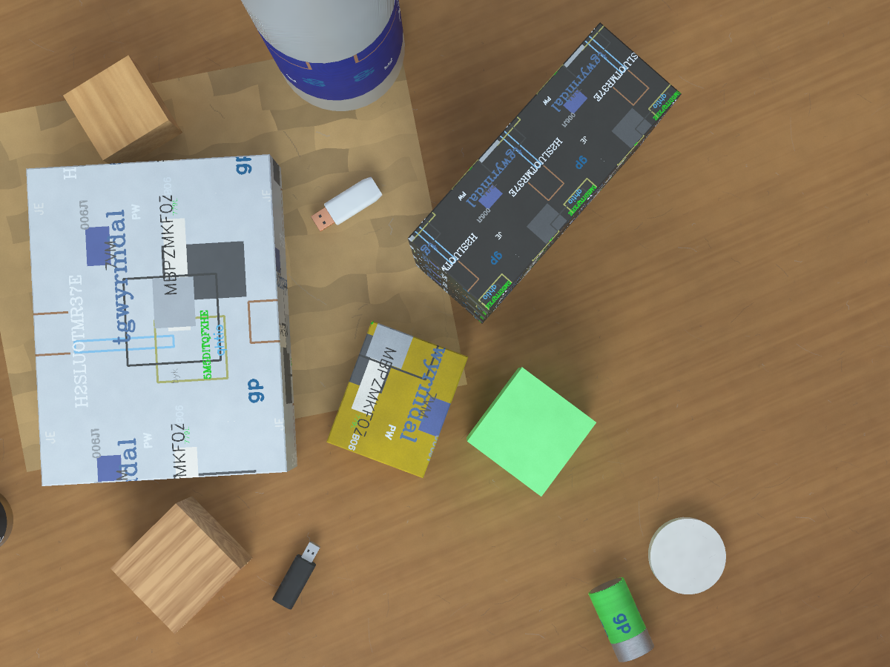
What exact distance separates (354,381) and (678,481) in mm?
230

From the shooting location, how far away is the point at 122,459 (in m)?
0.949

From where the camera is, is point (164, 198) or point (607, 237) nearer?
point (164, 198)

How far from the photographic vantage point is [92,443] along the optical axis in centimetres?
94.9

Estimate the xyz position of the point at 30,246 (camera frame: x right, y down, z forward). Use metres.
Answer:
(-0.265, -0.056, 0.953)

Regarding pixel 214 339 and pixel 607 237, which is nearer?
pixel 214 339

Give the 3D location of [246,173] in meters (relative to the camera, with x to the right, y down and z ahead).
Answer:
(-0.127, -0.103, 0.954)

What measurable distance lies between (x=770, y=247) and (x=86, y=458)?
0.476 metres

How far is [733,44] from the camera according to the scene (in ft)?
3.343

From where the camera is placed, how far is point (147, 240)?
3.126 feet

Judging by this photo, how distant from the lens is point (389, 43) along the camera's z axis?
2.981 ft

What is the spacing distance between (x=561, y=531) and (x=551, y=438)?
0.292 ft

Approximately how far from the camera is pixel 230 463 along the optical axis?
94.8 centimetres

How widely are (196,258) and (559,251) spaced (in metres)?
0.246

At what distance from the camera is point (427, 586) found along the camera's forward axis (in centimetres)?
100.9

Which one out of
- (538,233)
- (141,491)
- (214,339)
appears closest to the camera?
(538,233)

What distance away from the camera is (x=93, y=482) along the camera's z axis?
94.8 cm
